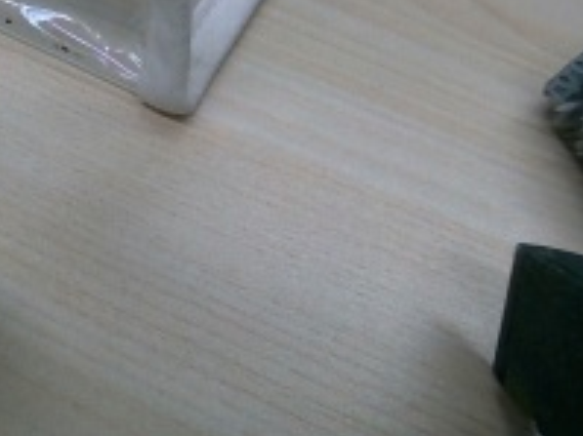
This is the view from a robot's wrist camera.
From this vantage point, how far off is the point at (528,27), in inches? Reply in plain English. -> Roughly 5.8 inches from the viewpoint.
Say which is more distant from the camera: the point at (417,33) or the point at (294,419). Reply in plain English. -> The point at (417,33) sits farther back.
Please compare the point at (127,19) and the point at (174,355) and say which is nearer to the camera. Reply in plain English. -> I'd say the point at (174,355).
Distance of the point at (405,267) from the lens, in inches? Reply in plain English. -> Estimated at 4.5 inches.
